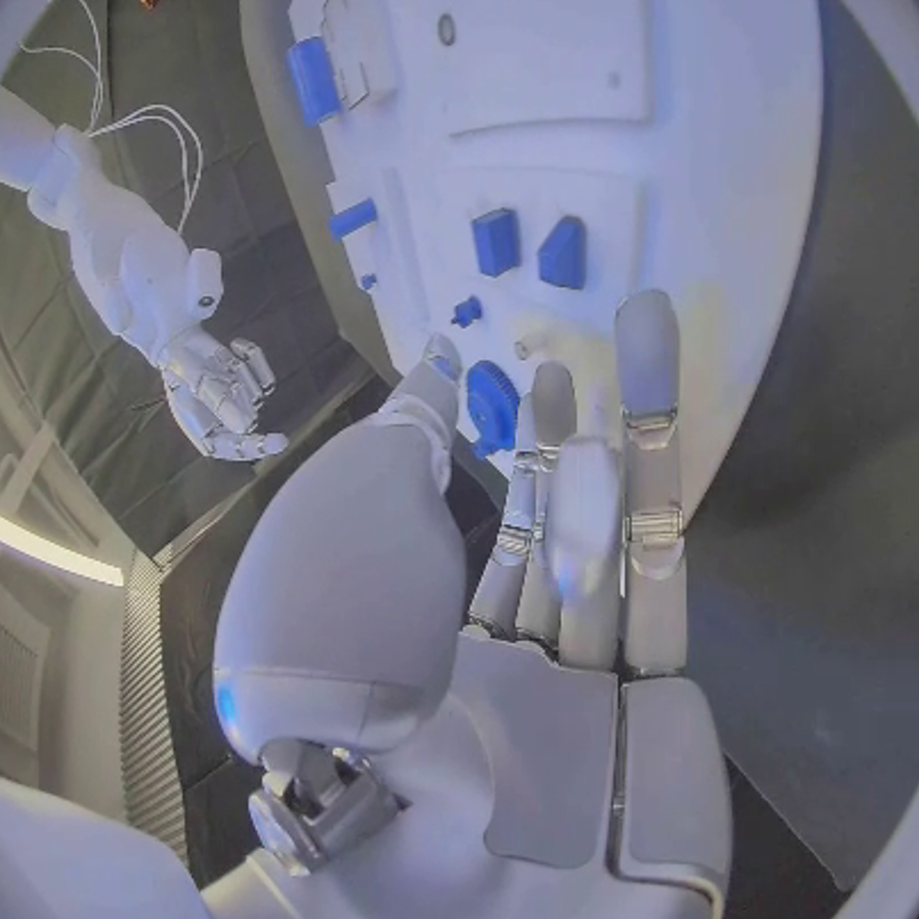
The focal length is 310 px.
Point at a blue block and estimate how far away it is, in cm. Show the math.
Position in the image: (562, 256)
Edges: (562, 220), (562, 286)
Apparent size = 286 − 220 = 66 px
Actual size ≈ 2.3 cm
Distance = focal length × actual size ÷ apparent size = 310 × 2.3 ÷ 66 = 10.8 cm
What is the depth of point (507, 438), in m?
0.222
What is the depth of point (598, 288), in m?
0.109
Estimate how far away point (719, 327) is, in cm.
7.9
